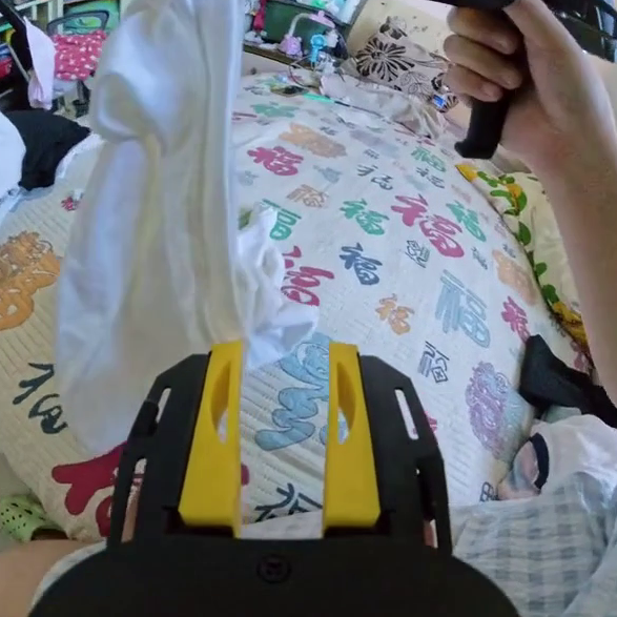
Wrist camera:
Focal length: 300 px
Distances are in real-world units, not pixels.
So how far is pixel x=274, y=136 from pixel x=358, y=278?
0.512 m
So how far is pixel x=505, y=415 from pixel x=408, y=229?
0.444 m
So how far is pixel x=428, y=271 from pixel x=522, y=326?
0.324 m
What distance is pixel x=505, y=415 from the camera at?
0.463 m
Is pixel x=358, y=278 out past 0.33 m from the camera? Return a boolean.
true
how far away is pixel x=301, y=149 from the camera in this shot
0.739 m
